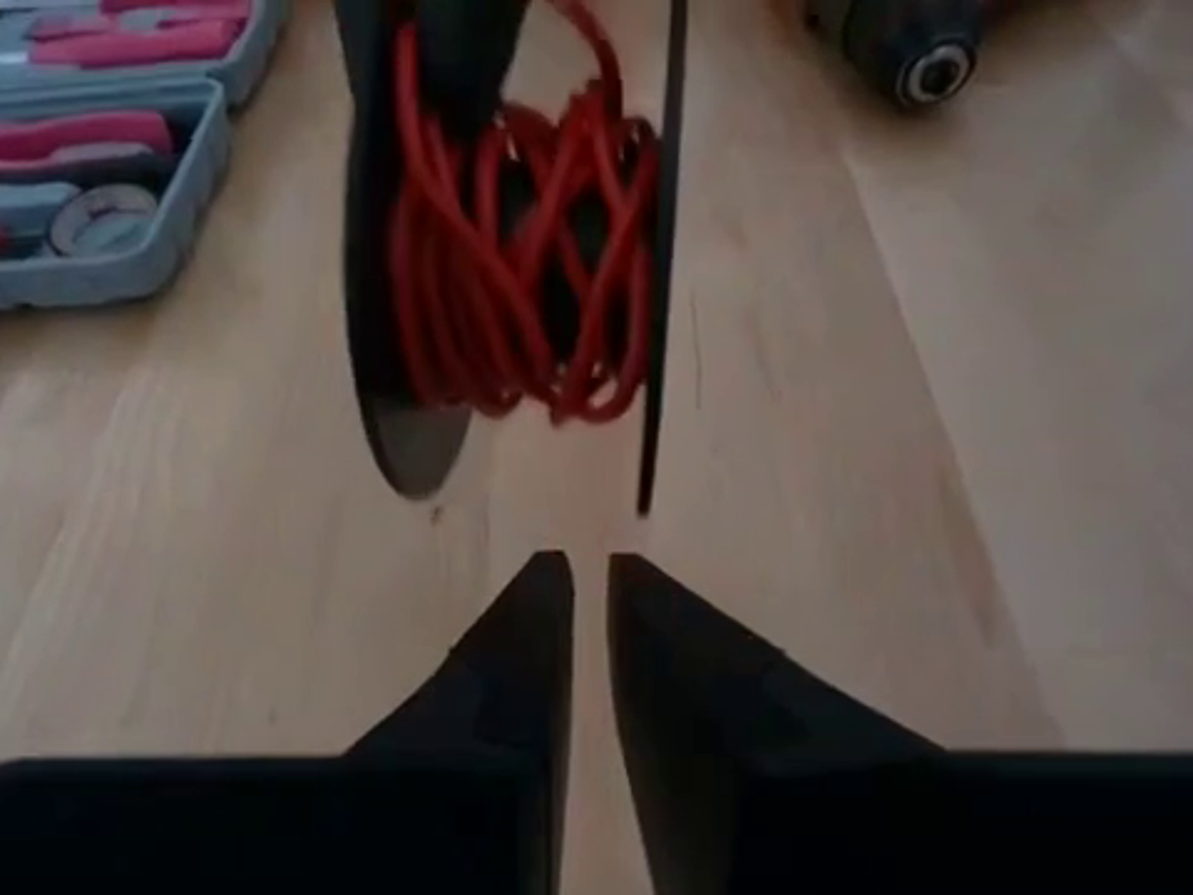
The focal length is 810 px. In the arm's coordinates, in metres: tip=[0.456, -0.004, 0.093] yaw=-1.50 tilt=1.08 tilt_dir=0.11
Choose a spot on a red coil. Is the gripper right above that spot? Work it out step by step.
Red coil: pixel (483, 364)
Where the gripper would land: (603, 810)
Gap right in the image: about -0.013 m
Gap up in the image: about 0.019 m
Image right, in the arm's axes = (cos(yaw), sin(yaw)) = (cos(-1.50), sin(-1.50)) = (0.071, -0.997)
Image up, in the arm's axes = (-sin(yaw), cos(yaw)) = (0.997, 0.071)
Move = gap right * image right + gap up * image up = -0.013 * (0.071, -0.997) + 0.019 * (0.997, 0.071) = (0.018, 0.014) m
Target = tip + move = (0.456, -0.004) + (0.018, 0.014) = (0.474, 0.010) m
Distance to move = sqrt(0.018^2 + 0.014^2) = 0.023 m
Lined up (within 0.02 m)? 0.023 >= 0.02, so no
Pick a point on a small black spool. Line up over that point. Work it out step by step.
Small black spool: pixel (468, 65)
Where the gripper would land: (603, 810)
Gap right in the image: about -0.011 m
Gap up in the image: about 0.038 m
Image right, in the arm's axes = (cos(yaw), sin(yaw)) = (cos(-1.50), sin(-1.50)) = (0.071, -0.997)
Image up, in the arm's axes = (-sin(yaw), cos(yaw)) = (0.997, 0.071)
Move = gap right * image right + gap up * image up = -0.011 * (0.071, -0.997) + 0.038 * (0.997, 0.071) = (0.037, 0.014) m
Target = tip + move = (0.456, -0.004) + (0.037, 0.014) = (0.493, 0.010) m
Distance to move = sqrt(0.037^2 + 0.014^2) = 0.040 m
Already lined up (within 0.02 m)? 0.040 >= 0.02, so no
